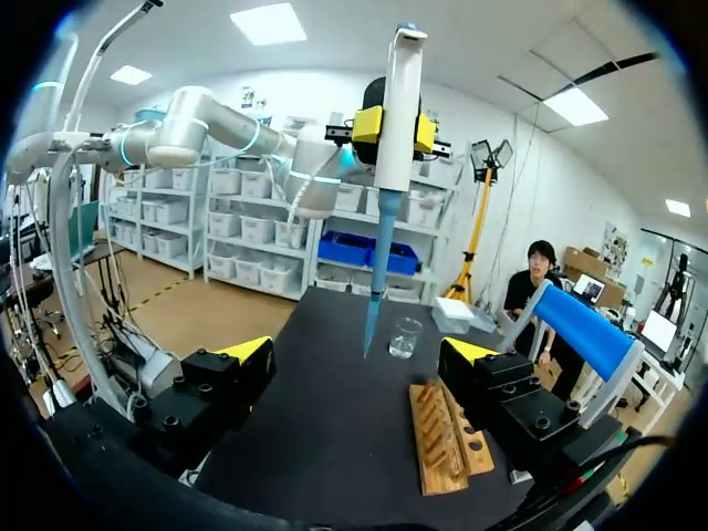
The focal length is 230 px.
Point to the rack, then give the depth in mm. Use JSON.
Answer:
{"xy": [443, 444], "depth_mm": 258}

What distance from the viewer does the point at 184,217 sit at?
7.647ft

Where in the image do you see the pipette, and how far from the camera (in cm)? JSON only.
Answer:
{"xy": [395, 111], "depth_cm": 13.4}

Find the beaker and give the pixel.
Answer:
[406,337]

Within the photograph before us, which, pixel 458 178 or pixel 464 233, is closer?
pixel 458 178

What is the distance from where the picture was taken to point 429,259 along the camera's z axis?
98.53 inches

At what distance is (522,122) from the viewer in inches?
79.92

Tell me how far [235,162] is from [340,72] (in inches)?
62.85

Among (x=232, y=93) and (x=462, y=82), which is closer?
(x=462, y=82)

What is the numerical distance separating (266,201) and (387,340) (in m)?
1.775

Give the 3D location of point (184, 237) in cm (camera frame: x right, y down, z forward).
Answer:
(-218.6, -26.0, 232.5)

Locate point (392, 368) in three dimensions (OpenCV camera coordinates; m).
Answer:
(0.074, 0.245, 0.472)

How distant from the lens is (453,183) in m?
1.845

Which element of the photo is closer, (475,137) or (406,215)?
(406,215)

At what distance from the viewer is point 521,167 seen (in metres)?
2.181

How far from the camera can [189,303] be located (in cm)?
169.5

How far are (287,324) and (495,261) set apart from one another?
2.622m

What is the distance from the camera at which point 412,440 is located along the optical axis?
0.940ft

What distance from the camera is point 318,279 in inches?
83.30

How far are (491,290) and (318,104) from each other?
2.976m
